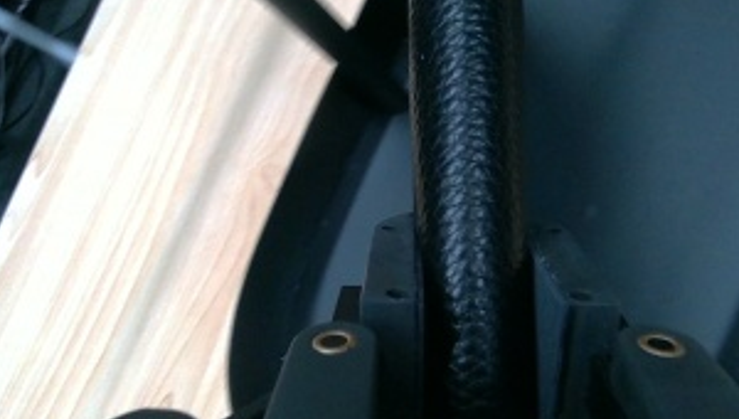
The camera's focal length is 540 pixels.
Between pixel (173,188) and pixel (380,237), the lens is nearest to pixel (380,237).
Between the upright post @ (464,119) and pixel (705,11), the lens is nearest to the upright post @ (464,119).
Between pixel (6,378) and pixel (422,89), the lens is nearest to pixel (422,89).
Pixel (198,171) has a depth from the camera of 26.1 cm.
